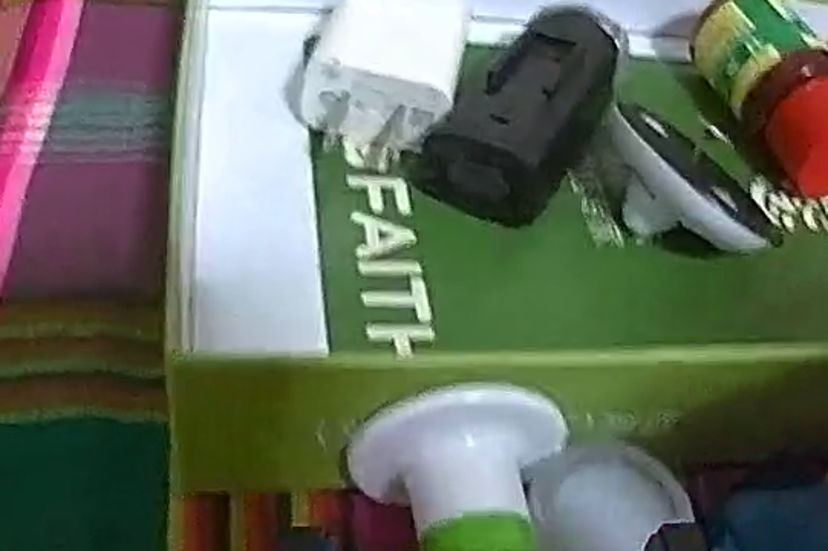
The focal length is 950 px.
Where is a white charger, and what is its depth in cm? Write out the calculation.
Position in the image: (380, 72)
Edges: (310, 51), (456, 87)
Size in pixels = sqrt((456 - 310)^2 + (87 - 51)^2) = 150 px
Actual size: about 3.2 cm
Depth = focal length * actual size / size in pixels = 950 * 3.2 / 150 = 20.3 cm
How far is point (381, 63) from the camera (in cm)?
19.6
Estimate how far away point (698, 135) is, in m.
0.237
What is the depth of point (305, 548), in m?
0.110
